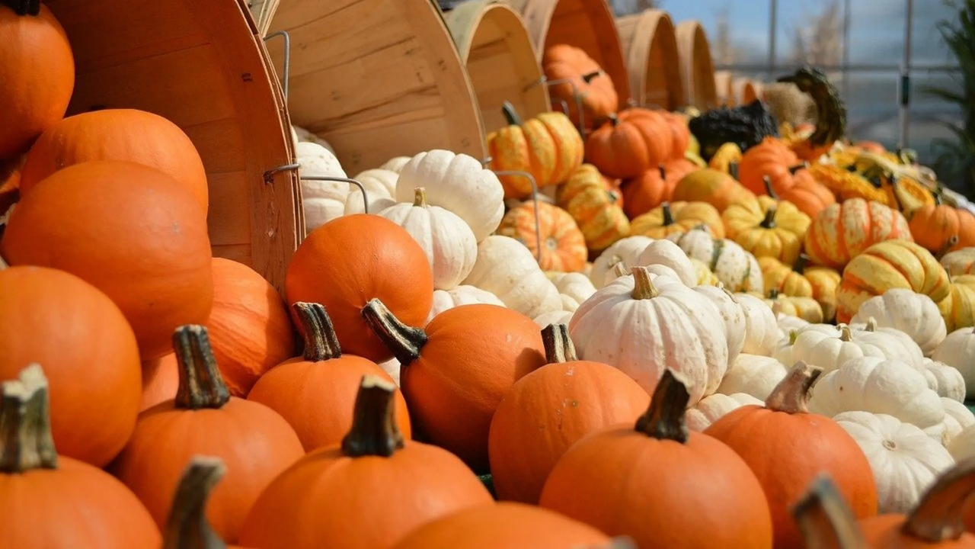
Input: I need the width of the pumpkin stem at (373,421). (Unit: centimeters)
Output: 2.6
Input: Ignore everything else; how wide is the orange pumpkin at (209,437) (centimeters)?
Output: 12.9
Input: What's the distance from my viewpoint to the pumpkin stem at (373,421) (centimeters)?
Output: 67.8
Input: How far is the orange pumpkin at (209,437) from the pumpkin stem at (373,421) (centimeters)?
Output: 12.1
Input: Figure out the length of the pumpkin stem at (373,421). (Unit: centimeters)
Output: 4.3
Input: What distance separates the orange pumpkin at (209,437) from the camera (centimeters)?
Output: 73.8
